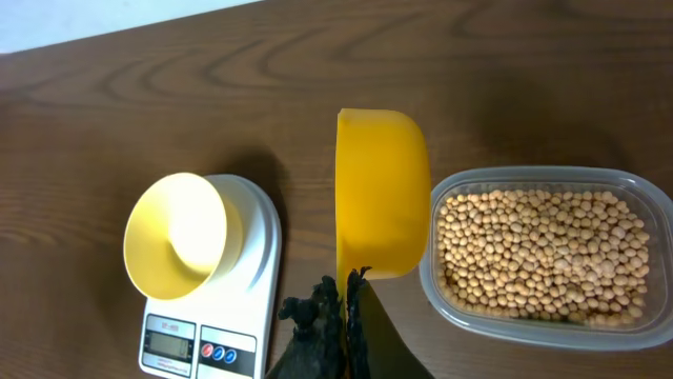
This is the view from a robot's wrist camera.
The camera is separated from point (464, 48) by 36.5 cm.
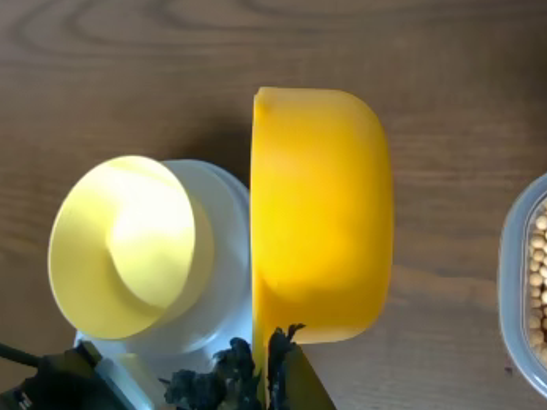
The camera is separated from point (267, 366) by 9.9 cm.
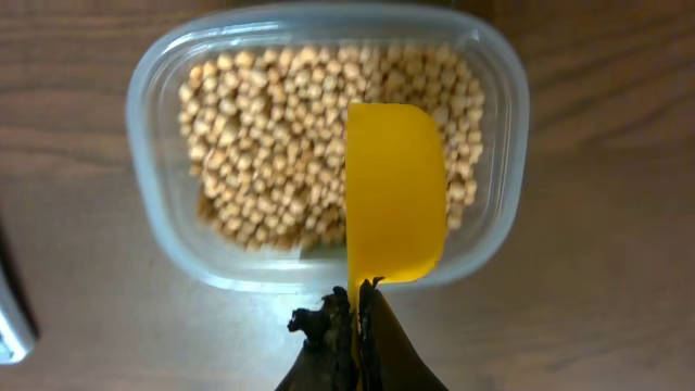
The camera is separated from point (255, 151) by 16.5 cm.
